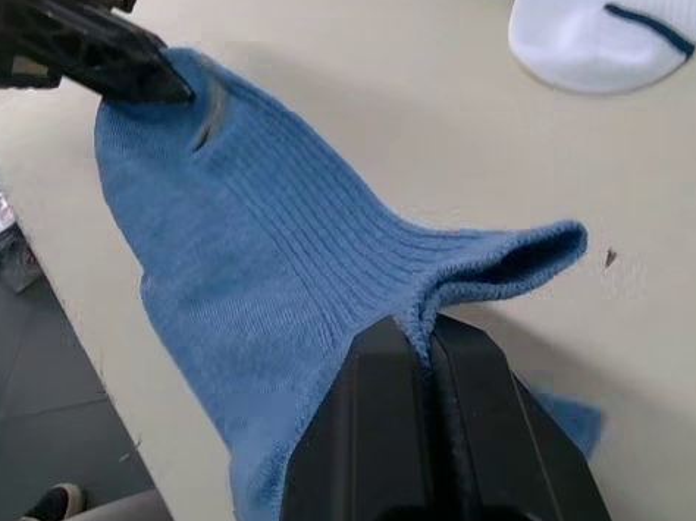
> Depth order question: does the spot at pixel x=579, y=78 come after the spot at pixel x=683, y=473 going away from the camera?
Yes.
> What's the range from the camera to the spot at pixel x=144, y=424?
Its depth is about 20.8 cm.
> How far from the camera would you say the spot at pixel x=679, y=367 is?
15.5 cm from the camera.
> Where along the depth axis is the spot at pixel x=353, y=257, counting from the camera?
That's 14.4 cm.
> How far does the spot at pixel x=426, y=128 lie from the point of view of this shot?
24.7 cm, roughly.
